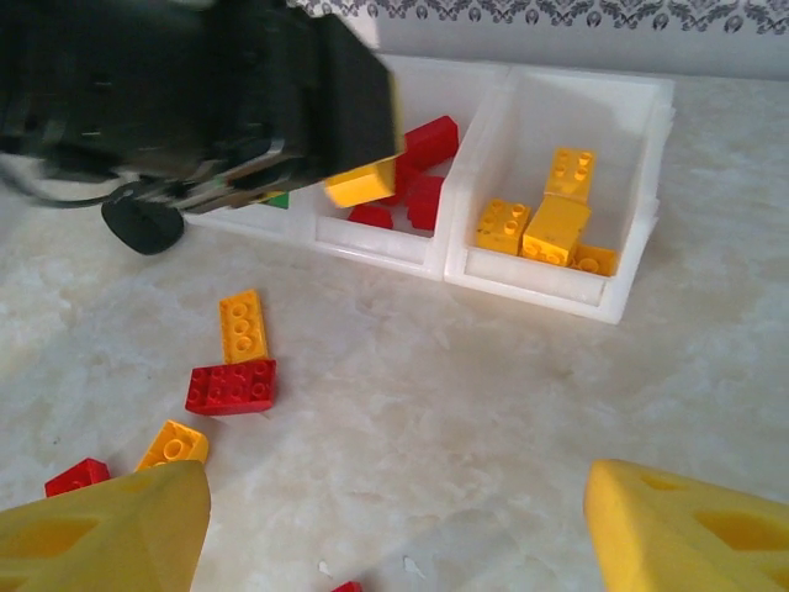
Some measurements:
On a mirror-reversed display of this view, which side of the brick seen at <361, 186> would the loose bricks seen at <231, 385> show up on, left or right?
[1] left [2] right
[2]
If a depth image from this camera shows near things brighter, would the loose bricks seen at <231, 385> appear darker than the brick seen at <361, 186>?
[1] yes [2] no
[1]
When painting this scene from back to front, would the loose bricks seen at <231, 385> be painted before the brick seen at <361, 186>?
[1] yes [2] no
[1]
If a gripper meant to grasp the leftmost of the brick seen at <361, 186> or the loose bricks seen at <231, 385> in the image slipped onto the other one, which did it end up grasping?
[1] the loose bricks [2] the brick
[2]
